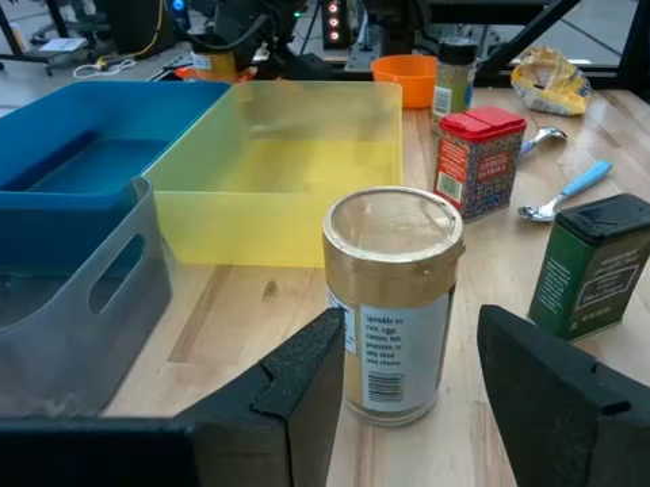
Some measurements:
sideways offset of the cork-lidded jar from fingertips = 0.3 cm left
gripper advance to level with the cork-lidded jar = 6.0 cm
